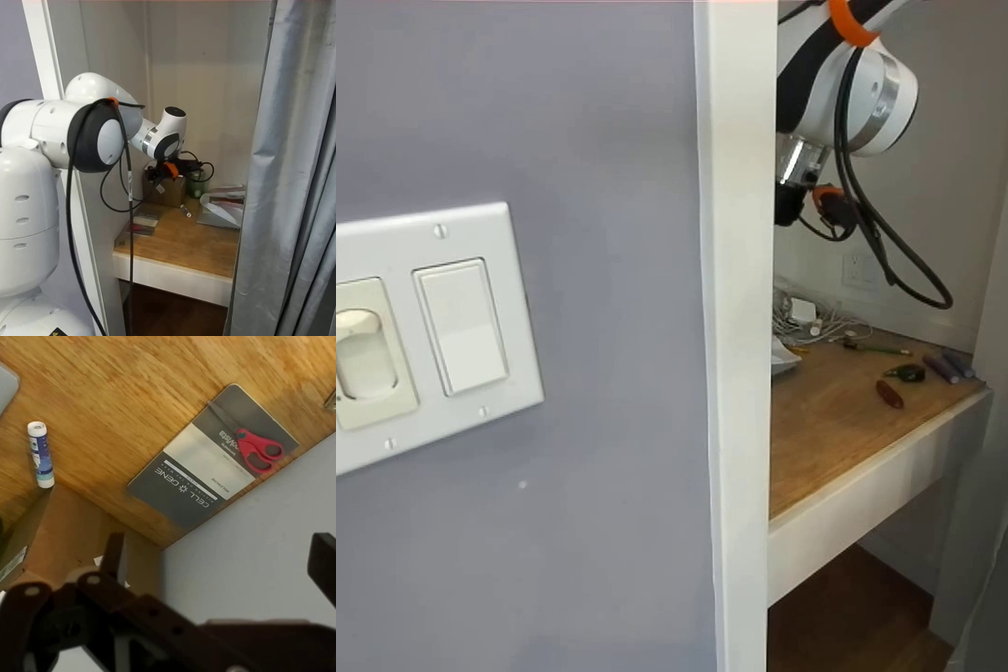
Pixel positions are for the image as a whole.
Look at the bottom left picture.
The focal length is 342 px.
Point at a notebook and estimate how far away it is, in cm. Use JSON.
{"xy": [175, 490], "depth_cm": 50.2}
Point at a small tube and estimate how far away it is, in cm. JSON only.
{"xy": [42, 454], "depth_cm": 44.2}
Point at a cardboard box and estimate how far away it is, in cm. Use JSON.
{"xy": [72, 537], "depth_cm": 44.5}
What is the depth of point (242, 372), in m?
0.39
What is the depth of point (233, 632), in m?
0.09
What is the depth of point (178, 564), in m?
0.55
